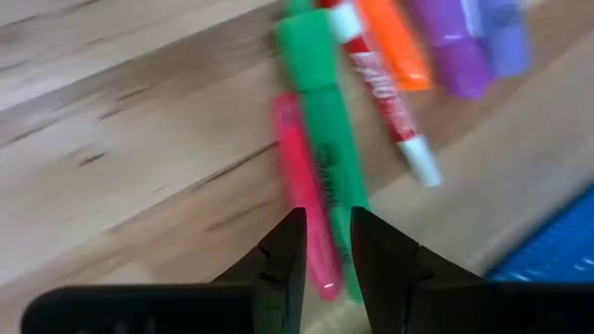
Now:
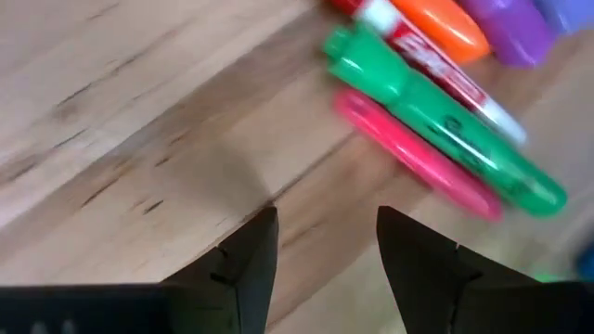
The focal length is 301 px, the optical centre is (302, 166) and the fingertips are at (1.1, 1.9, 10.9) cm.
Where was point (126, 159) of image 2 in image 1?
[69, 103]
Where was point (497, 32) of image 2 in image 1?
[447, 63]
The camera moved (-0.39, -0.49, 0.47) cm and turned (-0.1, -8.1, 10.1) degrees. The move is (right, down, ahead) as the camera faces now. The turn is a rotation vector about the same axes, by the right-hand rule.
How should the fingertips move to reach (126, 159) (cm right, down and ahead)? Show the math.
In image 1: (69, 103)
Lens distortion: small
With the camera's turn undone = (69, 103) rotated by (0.1, 8.1, -10.1) degrees = (124, 143)
Disparity in y = 143 - 159 = -16 px
Pixels from centre = 143 - 166 = -23 px
Depth = (focal length * move down - pixels from centre * move ahead) / disparity = (301 * (-0.49) - (-23) * 0.47) / (-16) = (-147.49 - (-10.81)) / (-16) = -136.68 / (-16) = 8.5 cm
Right of the camera = (x - centre x) * depth / focal length = (126 - 302) * 8.5 / 301 = -5.0 cm
Down from the camera = (y - centre y) * depth / focal length = (159 - 166) * 8.5 / 301 = -0.2 cm
Offset = (right, down, depth) - fingertips = (-5.0, -0.2, 8.5) - (1.1, 1.9, 10.9) = (-6.1, -2.1, -2.4) cm
Between the fingers? no
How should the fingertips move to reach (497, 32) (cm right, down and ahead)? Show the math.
In image 1: (447, 63)
Lens distortion: small, but the parallax is too slight for a reliable depth
Depth by eye ≈ 11.3 cm
Right of the camera = (x - centre x) * depth / focal length = (497 - 302) * 11.3 / 301 = 7.3 cm
Down from the camera = (y - centre y) * depth / focal length = (32 - 166) * 11.3 / 301 = -5.0 cm
Offset = (right, down, depth) - fingertips = (7.3, -5.0, 11.3) - (1.1, 1.9, 10.9) = (6.2, -6.9, 0.4) cm
Between the fingers? no
